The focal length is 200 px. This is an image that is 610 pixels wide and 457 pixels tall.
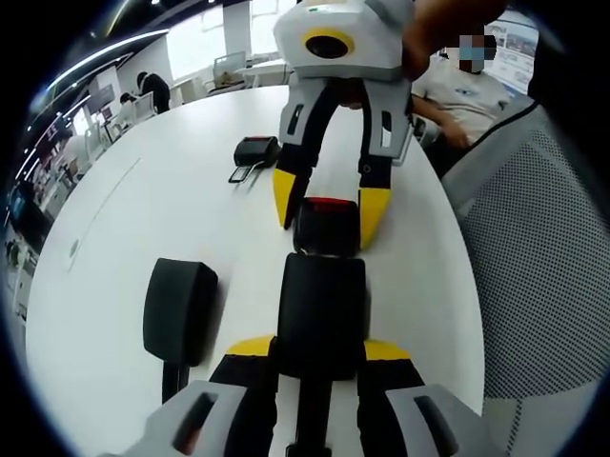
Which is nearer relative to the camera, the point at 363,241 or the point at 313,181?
the point at 363,241

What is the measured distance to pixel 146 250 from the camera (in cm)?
16.1

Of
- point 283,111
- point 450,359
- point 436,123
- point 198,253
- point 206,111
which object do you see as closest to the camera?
point 450,359

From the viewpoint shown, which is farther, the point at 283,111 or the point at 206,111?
the point at 206,111

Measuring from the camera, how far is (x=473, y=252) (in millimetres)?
177

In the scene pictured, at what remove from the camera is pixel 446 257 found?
16.0cm

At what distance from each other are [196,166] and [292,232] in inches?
7.77

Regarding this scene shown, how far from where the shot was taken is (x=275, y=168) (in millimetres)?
155

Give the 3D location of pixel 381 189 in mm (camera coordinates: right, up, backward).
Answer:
(47, 38, -131)

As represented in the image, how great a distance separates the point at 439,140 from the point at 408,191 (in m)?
0.684

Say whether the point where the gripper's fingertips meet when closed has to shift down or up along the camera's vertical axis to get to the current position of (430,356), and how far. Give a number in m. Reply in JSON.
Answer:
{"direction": "down", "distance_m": 0.024}

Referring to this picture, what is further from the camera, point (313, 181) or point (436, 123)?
point (436, 123)

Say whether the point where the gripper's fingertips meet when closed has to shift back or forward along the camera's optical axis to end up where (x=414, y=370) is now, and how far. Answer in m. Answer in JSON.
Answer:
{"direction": "back", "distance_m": 0.047}

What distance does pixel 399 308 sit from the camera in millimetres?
136

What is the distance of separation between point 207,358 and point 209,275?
0.061 metres

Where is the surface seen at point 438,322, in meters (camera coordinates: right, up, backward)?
(0.098, -0.061, -0.128)

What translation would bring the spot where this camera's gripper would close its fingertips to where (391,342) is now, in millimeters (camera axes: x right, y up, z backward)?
(50, -10, -7)

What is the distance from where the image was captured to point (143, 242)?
0.548 feet

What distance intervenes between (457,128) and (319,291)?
82.2 centimetres

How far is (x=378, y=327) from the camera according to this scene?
129 millimetres

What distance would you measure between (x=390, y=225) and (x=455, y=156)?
70.1cm

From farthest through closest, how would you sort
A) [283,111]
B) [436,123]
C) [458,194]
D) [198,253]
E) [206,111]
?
[436,123]
[206,111]
[458,194]
[198,253]
[283,111]

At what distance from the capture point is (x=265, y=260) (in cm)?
15.8

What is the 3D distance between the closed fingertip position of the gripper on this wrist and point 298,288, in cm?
3.7

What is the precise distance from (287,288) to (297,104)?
0.456 ft

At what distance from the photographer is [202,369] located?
0.107 m

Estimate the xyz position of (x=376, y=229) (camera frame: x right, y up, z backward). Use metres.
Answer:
(0.056, 0.013, -0.176)
